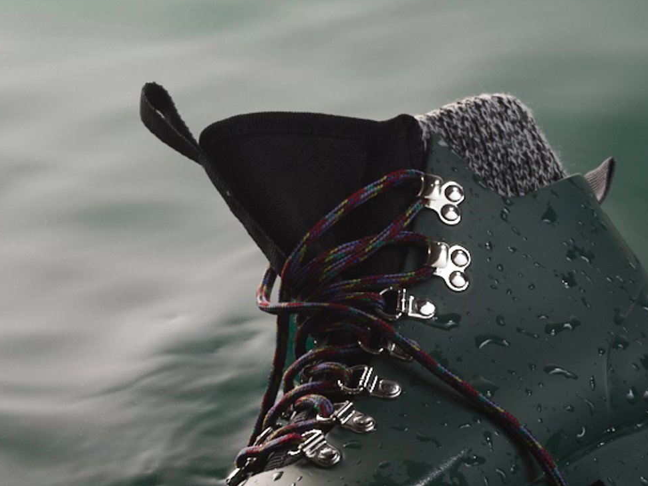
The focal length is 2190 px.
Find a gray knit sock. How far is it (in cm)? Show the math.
Pixel: (496, 142)
Edge pixels: (431, 110), (560, 178)
Apparent size = sqrt((560 - 431)^2 + (178 - 110)^2) = 146 px
Actual size ≈ 6.5 cm
Depth = focal length * actual size / apparent size = 2190 * 6.5 / 146 = 97.5 cm
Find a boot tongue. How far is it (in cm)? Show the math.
Pixel: (306, 170)
Edge pixels: (212, 180), (425, 158)
Apparent size = sqrt((425 - 212)^2 + (180 - 158)^2) = 214 px
Actual size ≈ 9.2 cm
Depth = focal length * actual size / apparent size = 2190 * 9.2 / 214 = 94.1 cm
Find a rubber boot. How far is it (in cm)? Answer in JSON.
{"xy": [416, 384], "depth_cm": 92.9}
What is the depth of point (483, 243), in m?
0.952
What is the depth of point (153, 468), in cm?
108.1
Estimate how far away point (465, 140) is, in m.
0.974
